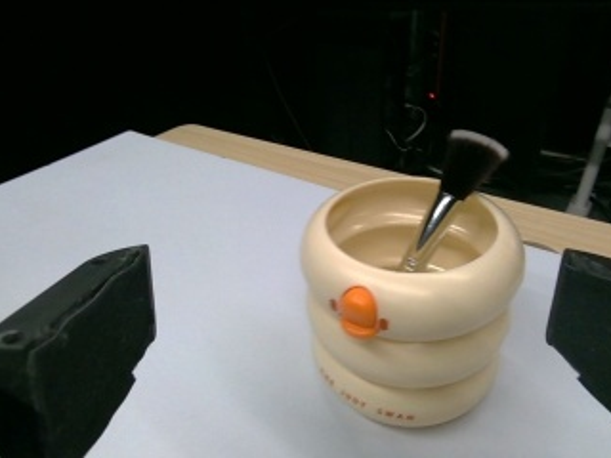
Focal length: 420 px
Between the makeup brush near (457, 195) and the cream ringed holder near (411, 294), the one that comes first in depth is the cream ringed holder.
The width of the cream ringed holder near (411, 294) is 95 mm.
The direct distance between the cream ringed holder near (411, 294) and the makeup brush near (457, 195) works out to 68 mm.
